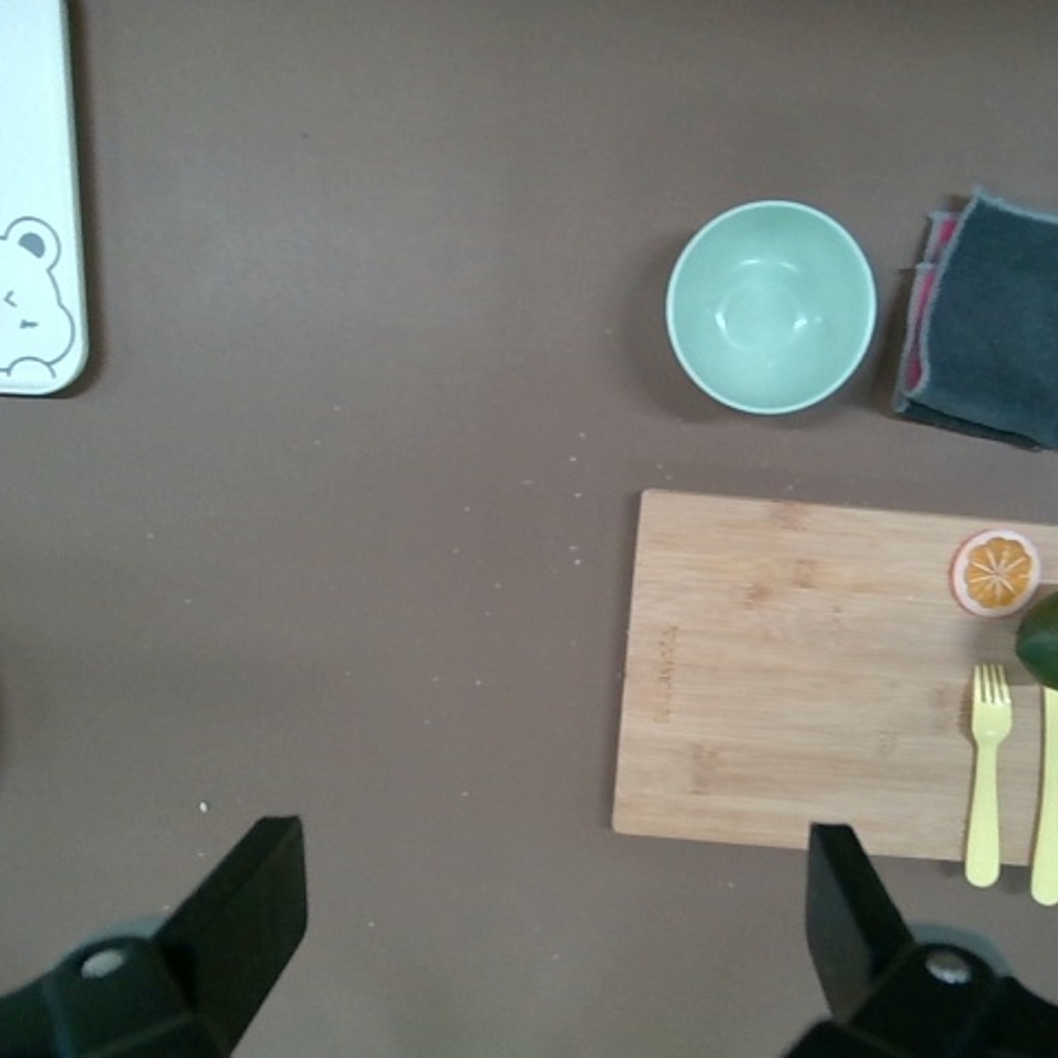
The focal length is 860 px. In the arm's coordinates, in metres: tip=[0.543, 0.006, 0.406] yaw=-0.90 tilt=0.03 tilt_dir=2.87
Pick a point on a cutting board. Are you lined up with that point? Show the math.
Cutting board: pixel (803, 651)
Going straight down, the gripper lands at: (614, 539)
Error right in the image ≈ 0.124 m
Error up in the image ≈ -0.074 m
Image right, in the arm's axes = (cos(yaw), sin(yaw)) = (cos(-0.90), sin(-0.90)) = (0.622, -0.783)
Image up, in the arm's axes = (-sin(yaw), cos(yaw)) = (0.783, 0.622)
Move = error right × image right + error up × image up = 0.124 × (0.622, -0.783) + (-0.074) × (0.783, 0.622) = (0.019, -0.143) m
Goal = tip + move = (0.543, 0.006) + (0.019, -0.143) = (0.562, -0.137) m
Distance to move = √(0.019² + (-0.143)²) = 0.144 m
Lined up (within 0.02 m)? 0.144 ≥ 0.02, so no
